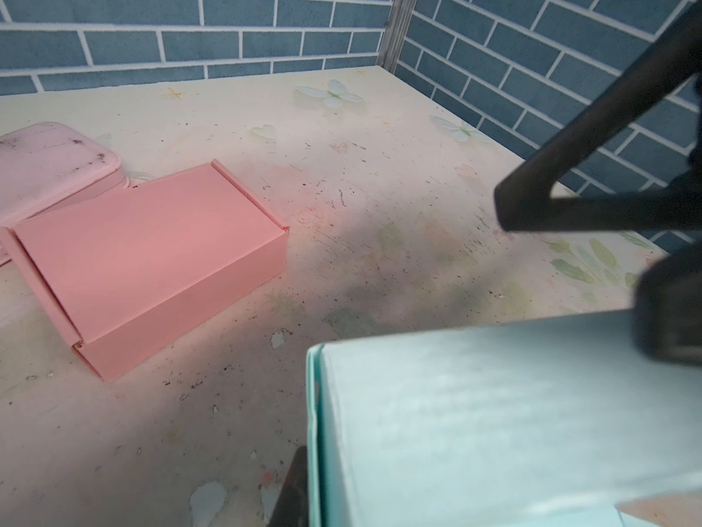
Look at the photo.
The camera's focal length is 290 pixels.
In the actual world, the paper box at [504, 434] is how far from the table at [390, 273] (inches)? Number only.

9.2

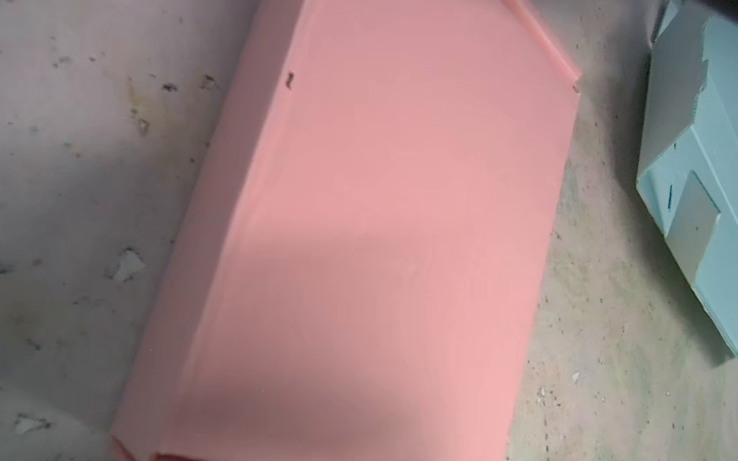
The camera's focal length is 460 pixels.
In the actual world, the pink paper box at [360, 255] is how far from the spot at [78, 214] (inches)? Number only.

2.8

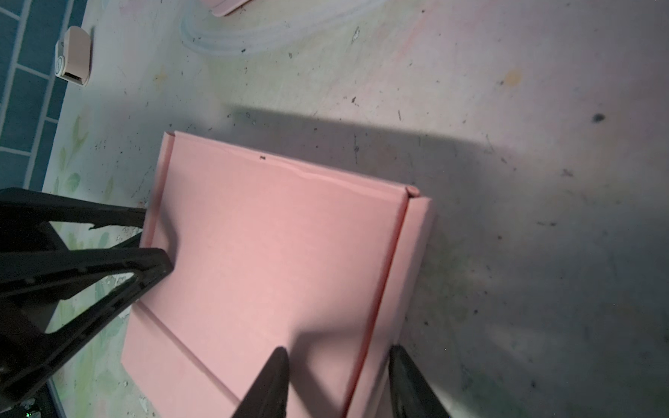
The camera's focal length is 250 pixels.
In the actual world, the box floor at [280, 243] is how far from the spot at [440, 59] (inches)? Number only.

4.4

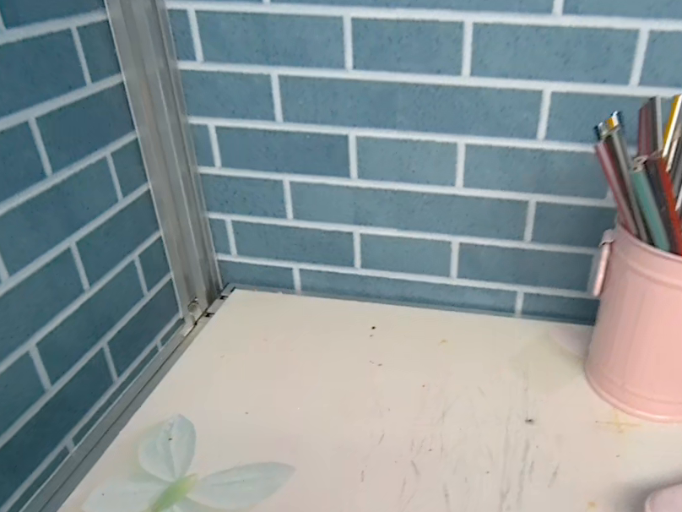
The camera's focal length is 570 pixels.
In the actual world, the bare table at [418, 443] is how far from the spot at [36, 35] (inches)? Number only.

13.9

